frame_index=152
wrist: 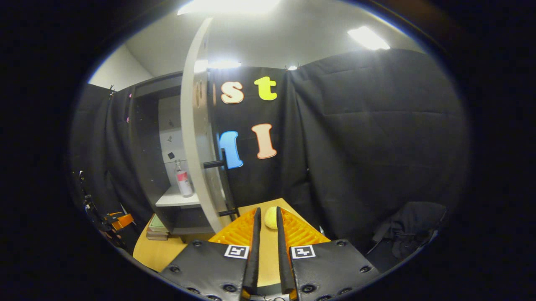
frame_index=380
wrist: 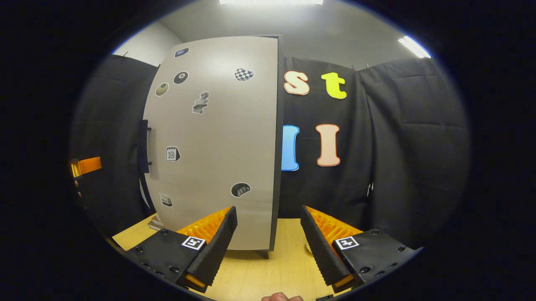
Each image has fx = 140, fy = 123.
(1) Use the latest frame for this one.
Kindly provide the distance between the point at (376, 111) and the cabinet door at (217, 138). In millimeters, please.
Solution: ~964 millimetres
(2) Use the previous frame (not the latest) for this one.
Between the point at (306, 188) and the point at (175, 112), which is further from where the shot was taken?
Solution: That's the point at (306, 188).
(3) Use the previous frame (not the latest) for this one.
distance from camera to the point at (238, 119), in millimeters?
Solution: Somewhere near 982 millimetres.
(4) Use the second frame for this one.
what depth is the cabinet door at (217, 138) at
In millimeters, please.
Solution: Looks like 239 millimetres.
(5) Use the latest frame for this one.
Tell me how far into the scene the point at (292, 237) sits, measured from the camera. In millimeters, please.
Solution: Roughly 509 millimetres from the viewpoint.
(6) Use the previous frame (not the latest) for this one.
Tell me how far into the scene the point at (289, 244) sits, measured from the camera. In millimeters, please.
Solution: Looks like 69 millimetres.
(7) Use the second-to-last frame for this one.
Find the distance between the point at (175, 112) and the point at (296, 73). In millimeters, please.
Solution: Roughly 1105 millimetres.
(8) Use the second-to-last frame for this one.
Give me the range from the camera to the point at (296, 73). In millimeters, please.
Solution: Depth: 1072 millimetres.
